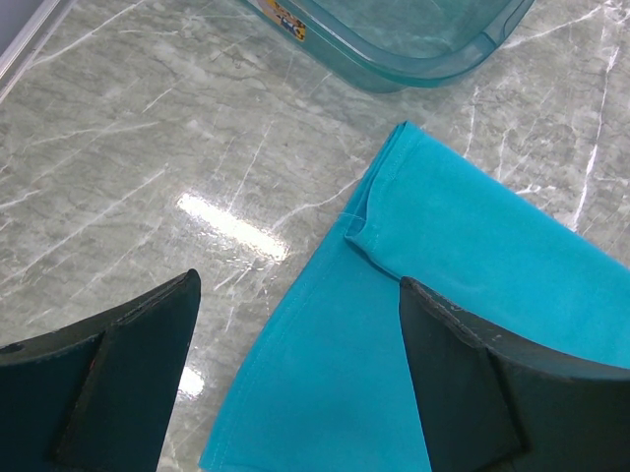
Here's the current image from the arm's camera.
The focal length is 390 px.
Q1. Please compute the straight-line distance between the surface at (397, 66) and the surface at (237, 357). (Unit: m) Just the number.
A1. 0.24

Q2. How far away does the surface at (23, 451) sit from the point where this was shot? (Unit: m) Just the number.
A2. 0.06

Q3. Tell me the distance between the camera and the surface at (550, 249). (Unit: m) Just the number.
A3. 0.34

Q4. Compare the depth of the surface at (133, 307) and the surface at (237, 357); which is closer to the camera?
A4. surface at (133, 307)

Q5. Estimate the distance that separates the surface at (274, 191) and the surface at (23, 451). (Unit: m) Just the number.
A5. 0.26

